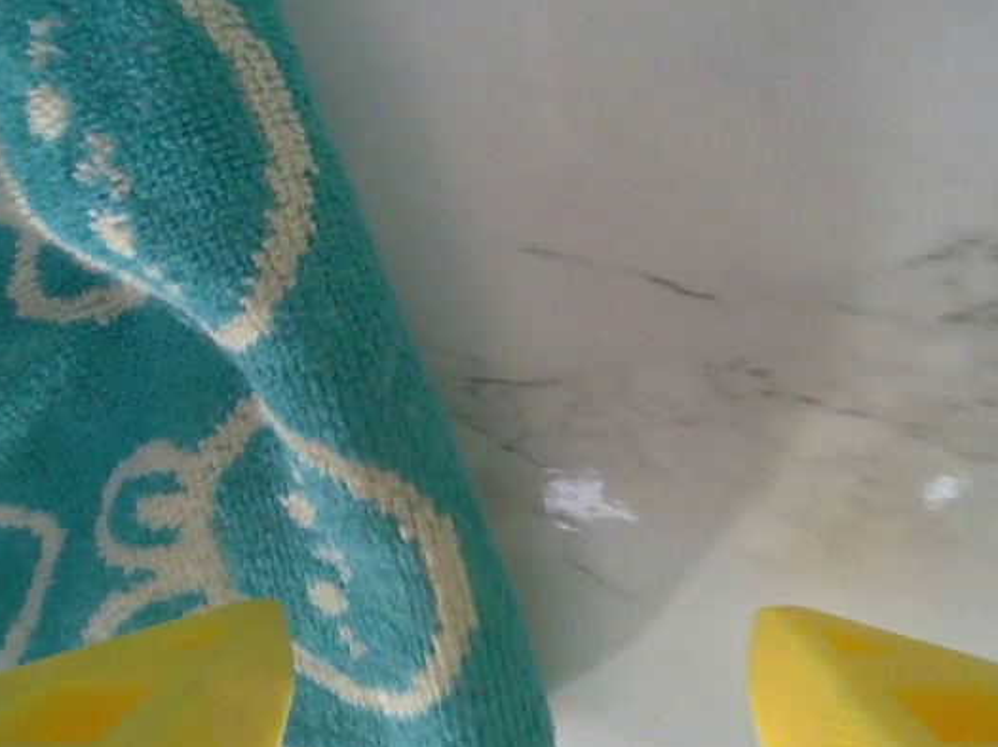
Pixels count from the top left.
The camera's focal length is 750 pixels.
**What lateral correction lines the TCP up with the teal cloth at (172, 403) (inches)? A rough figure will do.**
left: 2 inches

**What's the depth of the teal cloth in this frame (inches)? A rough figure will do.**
5 inches

